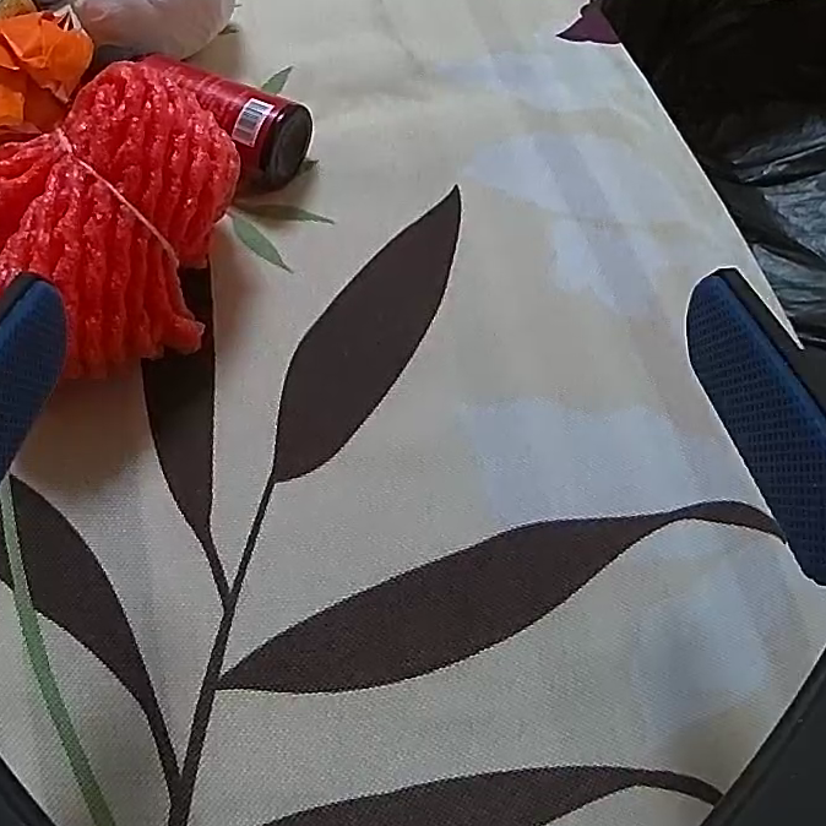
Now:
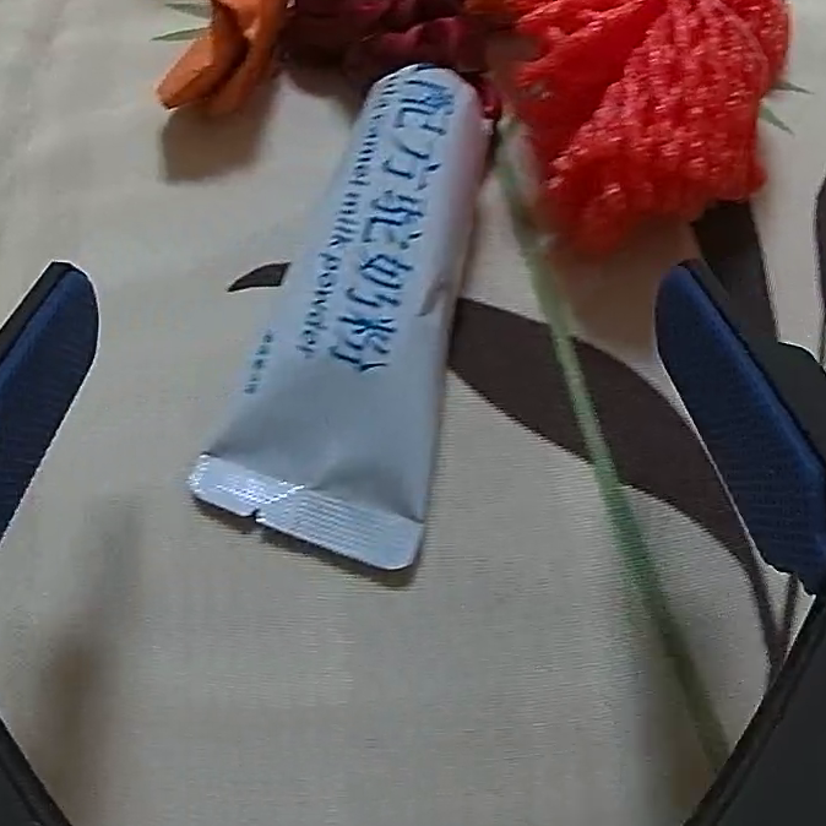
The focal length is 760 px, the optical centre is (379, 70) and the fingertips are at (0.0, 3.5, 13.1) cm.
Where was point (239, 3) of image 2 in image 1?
out of view
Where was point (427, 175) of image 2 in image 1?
out of view
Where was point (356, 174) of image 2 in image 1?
out of view
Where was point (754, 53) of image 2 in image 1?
[127, 218]
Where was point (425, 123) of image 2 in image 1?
out of view
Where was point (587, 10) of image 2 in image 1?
[2, 178]
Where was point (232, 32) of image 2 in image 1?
out of view
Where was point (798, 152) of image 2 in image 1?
[292, 292]
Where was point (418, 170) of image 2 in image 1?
out of view
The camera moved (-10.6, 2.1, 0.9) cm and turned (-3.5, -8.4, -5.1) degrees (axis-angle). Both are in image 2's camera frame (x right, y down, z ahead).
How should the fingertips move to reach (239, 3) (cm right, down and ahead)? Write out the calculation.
Match in image 1: out of view, so can't triangulate
Estimated depth ~ 17.1 cm
Right of the camera = (x - centre x) * depth / focal length = (239 - 379) * 17.1 / 760 = -3.1 cm
Down from the camera = (y - centre y) * depth / focal length = (3 - 70) * 17.1 / 760 = -1.5 cm
From the fingertips = (right, down, depth) - fingertips = (-3.1, -1.5, 17.1) - (0.0, 3.5, 13.1) = (-3.1, -5.0, 4.0) cm
Between the fingers? no
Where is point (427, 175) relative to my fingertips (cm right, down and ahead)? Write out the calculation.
Match in image 1: out of view, so can't triangulate
Estimated depth ~ 13.8 cm
Right of the camera = (x - centre x) * depth / focal length = (427 - 379) * 13.8 / 760 = 0.9 cm
Down from the camera = (y - centre y) * depth / focal length = (175 - 70) * 13.8 / 760 = 1.9 cm
From the fingertips = (right, down, depth) - fingertips = (0.9, 1.9, 13.8) - (0.0, 3.5, 13.1) = (0.9, -1.6, 0.7) cm
Between the fingers? maybe
